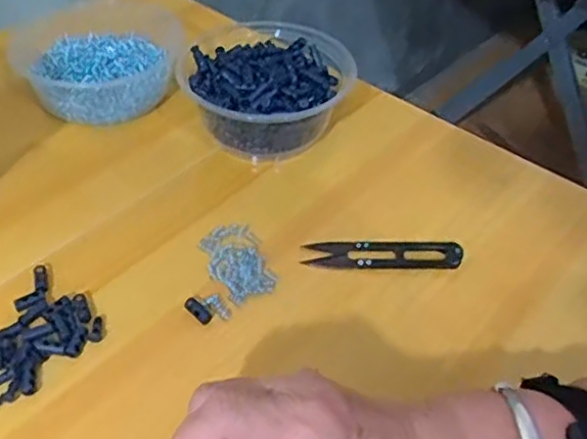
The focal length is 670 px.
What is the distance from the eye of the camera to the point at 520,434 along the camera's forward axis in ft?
0.99

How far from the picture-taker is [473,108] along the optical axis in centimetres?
119.5

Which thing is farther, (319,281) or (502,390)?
(319,281)

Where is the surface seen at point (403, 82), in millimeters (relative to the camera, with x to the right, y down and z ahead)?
(187, -236, 1149)

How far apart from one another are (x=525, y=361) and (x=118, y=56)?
1.247ft

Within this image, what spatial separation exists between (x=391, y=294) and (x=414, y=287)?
0.65 inches

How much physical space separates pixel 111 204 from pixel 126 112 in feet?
0.30

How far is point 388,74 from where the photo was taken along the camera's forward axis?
112.2cm

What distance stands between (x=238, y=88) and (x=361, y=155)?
10.5 cm

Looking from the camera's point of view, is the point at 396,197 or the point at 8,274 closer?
the point at 8,274

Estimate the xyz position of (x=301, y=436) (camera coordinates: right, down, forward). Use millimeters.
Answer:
(2, 81, 261)

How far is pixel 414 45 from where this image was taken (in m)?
1.11

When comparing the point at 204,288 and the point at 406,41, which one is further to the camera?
the point at 406,41

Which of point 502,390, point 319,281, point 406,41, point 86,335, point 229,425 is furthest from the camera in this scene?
point 406,41

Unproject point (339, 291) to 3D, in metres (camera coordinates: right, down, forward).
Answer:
(0.027, 0.043, 0.418)

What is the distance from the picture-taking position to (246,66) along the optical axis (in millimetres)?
494

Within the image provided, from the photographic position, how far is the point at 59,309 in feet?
1.29

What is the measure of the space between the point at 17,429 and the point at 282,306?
16.0 centimetres

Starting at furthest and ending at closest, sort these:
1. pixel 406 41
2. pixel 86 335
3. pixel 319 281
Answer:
pixel 406 41 → pixel 319 281 → pixel 86 335

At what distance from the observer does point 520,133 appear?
120.5 cm

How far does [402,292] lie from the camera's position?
16.52 inches

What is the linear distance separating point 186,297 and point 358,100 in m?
0.23

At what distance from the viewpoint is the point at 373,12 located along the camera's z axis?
100.6 centimetres
